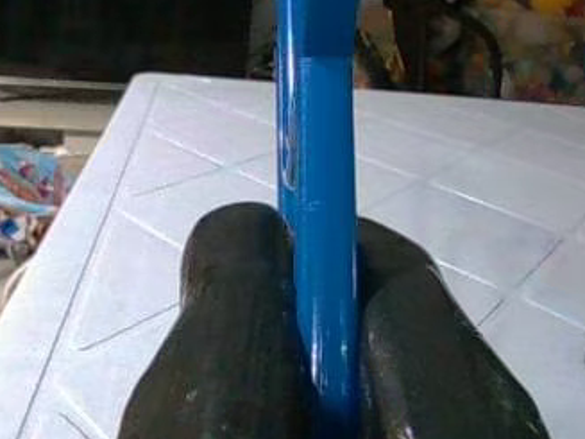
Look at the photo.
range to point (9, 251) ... 174 centimeters
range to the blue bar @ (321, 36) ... 8 centimeters
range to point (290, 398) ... 6 centimeters
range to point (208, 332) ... 7 centimeters
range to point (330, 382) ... 7 centimeters
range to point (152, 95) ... 70 centimeters
